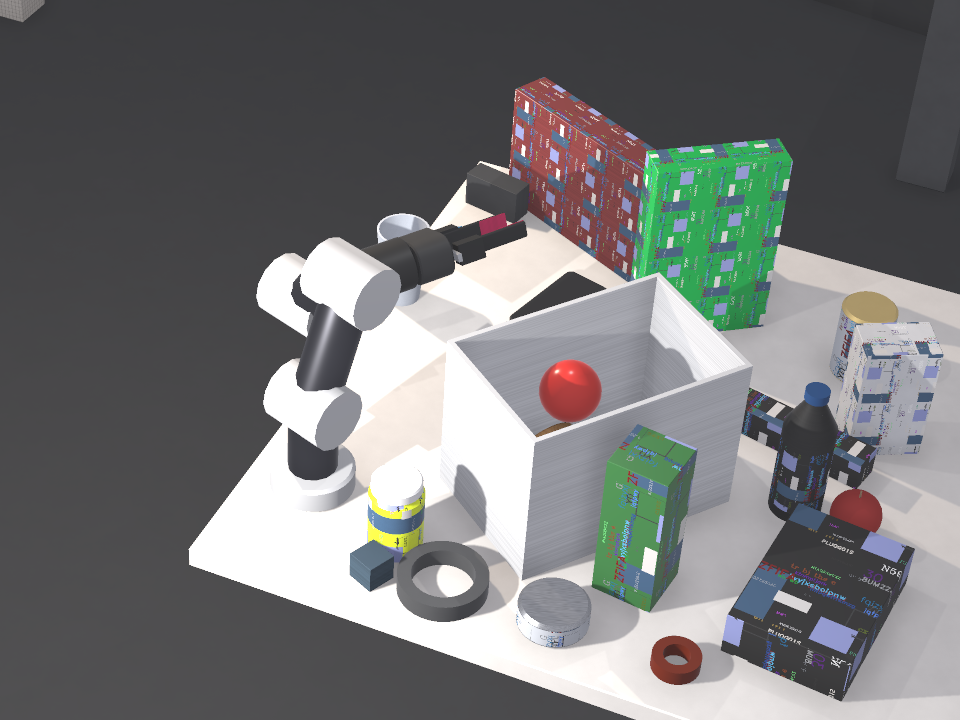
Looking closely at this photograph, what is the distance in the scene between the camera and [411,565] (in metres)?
2.435

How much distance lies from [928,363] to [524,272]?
616 millimetres

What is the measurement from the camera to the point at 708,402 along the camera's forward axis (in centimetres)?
243.9

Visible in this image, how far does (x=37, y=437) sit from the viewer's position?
377.8 centimetres

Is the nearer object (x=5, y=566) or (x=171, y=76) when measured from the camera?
(x=5, y=566)

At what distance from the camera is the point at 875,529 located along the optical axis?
99.06 inches

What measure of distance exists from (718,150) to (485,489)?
1.841ft

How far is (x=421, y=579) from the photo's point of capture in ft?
8.044

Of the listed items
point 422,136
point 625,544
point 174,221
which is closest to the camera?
point 625,544

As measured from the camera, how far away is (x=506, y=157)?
4546 millimetres

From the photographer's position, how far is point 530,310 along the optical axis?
2840 millimetres

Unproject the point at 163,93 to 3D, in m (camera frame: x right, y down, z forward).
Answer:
(-0.710, -0.598, 4.669)

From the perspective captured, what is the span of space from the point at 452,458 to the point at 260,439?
1322 mm

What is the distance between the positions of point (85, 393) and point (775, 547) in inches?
71.12

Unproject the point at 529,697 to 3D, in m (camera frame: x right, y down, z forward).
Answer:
(0.080, 0.546, 3.365)

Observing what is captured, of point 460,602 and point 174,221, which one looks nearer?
point 460,602

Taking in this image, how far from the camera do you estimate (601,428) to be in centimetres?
236.4
